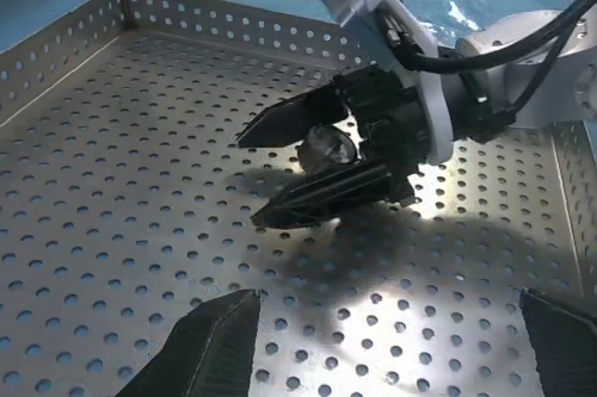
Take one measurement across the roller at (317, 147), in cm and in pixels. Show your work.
True size ≈ 3.5 cm
Edges: (298, 153), (351, 139)
Size in the image = sqrt((351 - 298)^2 + (153 - 139)^2) = 55 px
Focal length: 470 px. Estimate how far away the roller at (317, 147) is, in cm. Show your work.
Depth = focal length * true size / size in the image = 470 * 3.5 / 55 = 29.9 cm
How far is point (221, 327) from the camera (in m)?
0.080
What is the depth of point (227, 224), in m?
0.273
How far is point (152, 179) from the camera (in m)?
0.293
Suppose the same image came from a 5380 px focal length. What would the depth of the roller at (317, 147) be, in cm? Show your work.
Depth = focal length * true size / size in the image = 5380 * 3.5 / 55 = 342.4 cm
